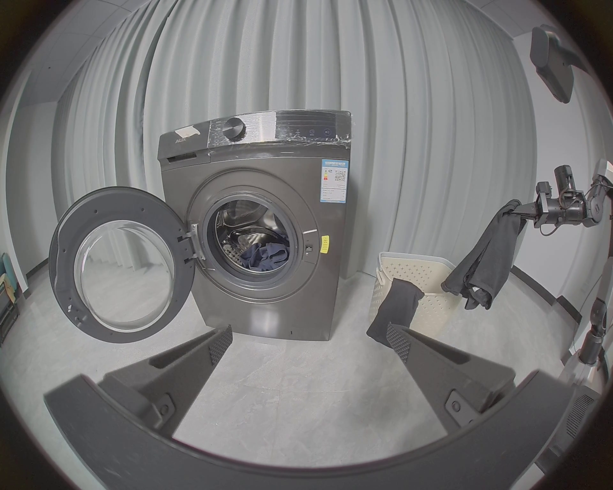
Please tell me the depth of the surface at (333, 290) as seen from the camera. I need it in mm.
Looks like 543 millimetres.
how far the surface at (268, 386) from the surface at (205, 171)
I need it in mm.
Just about 745 millimetres.
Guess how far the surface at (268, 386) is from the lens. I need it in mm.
Somewhere near 480 millimetres.
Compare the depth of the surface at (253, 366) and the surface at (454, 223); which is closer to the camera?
Closer: the surface at (253, 366)
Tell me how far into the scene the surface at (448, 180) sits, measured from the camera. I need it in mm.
Its depth is about 828 millimetres.
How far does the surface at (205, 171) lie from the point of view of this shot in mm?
I'd say 407 millimetres.
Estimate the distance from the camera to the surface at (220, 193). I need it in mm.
The depth is 444 millimetres.
